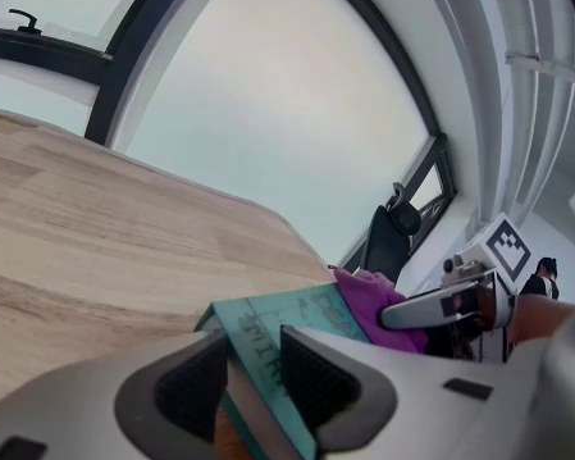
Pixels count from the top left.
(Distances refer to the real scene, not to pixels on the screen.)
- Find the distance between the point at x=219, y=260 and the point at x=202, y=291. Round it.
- 0.06 m.
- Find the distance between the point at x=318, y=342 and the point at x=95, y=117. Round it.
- 0.76 m.
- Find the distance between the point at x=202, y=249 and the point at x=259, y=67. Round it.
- 0.75 m.
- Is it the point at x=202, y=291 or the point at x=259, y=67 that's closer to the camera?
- The point at x=202, y=291.
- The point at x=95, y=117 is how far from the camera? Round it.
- 0.36 m.
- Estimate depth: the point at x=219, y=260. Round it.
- 0.20 m.
